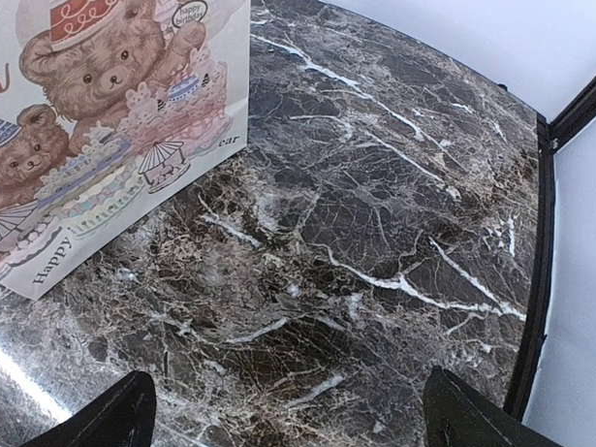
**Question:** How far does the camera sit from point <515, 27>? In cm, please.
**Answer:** Looks like 31.3 centimetres.

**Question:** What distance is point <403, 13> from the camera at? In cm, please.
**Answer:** The depth is 38.0 centimetres.

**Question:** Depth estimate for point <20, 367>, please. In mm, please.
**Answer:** 165 millimetres or so.

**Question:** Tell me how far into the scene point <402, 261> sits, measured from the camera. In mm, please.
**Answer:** Somewhere near 239 millimetres.

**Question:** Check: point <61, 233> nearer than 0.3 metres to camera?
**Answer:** Yes

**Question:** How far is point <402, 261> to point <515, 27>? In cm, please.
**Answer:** roughly 35.2 centimetres

